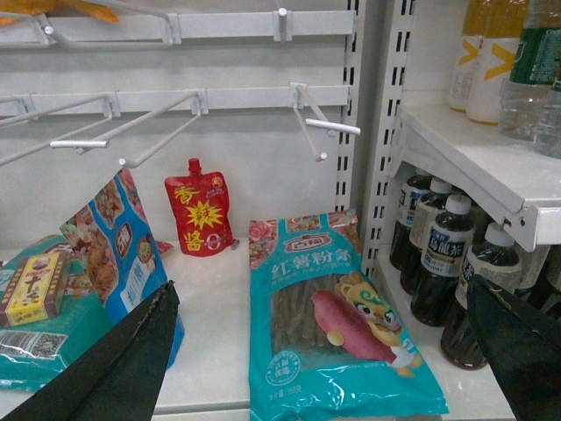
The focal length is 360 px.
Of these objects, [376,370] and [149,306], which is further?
[376,370]

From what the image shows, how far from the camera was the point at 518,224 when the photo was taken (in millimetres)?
284

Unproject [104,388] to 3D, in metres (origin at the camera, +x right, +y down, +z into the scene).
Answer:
(-0.034, 0.032, 0.066)

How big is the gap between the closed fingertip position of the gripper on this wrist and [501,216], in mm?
270

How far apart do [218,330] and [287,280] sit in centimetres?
11.8

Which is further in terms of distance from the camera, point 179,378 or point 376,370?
point 179,378

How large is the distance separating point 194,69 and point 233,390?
446mm

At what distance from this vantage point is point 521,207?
11.00 inches

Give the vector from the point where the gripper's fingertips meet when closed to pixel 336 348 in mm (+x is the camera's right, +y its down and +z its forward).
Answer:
(46, 126, 298)

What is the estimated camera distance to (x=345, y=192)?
0.669 meters

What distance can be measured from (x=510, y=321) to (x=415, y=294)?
52.2 cm

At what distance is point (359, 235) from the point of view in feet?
2.472

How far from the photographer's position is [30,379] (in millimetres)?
387

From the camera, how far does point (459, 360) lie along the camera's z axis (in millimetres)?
480

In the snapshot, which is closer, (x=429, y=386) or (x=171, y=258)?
(x=429, y=386)

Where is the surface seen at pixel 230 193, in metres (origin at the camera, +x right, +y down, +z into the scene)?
(-0.103, -0.045, 0.642)

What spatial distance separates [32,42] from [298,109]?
1.239 ft

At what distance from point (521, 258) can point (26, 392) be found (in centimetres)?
61.7

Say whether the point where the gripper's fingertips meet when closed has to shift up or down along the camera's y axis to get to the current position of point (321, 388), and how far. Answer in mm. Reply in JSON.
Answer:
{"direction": "down", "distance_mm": 155}

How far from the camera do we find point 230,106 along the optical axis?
53.9 centimetres

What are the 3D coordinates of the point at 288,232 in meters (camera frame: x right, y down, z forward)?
(0.002, 0.027, 0.640)

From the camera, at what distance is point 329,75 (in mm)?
554

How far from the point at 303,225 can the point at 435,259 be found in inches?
9.47

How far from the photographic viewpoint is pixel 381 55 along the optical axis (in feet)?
1.856

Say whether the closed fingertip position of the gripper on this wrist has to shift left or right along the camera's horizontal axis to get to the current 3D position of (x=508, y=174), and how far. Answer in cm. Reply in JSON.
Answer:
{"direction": "right", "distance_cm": 19.5}

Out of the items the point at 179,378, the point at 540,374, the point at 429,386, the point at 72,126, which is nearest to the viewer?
the point at 540,374

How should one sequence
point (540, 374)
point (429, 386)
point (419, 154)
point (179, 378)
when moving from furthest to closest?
point (419, 154), point (179, 378), point (429, 386), point (540, 374)
